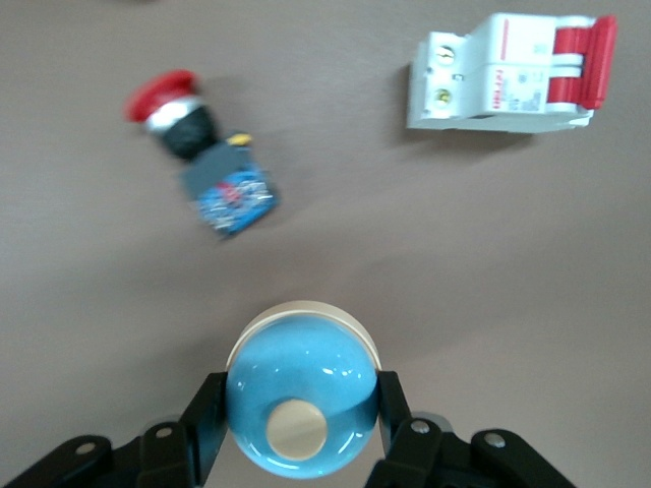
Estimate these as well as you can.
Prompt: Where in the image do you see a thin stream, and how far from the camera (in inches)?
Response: I don't see any thin stream in this image.

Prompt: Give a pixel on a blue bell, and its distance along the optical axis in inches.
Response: (300, 391), 5.0 in

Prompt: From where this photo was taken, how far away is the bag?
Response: I don't see any bag in this image.

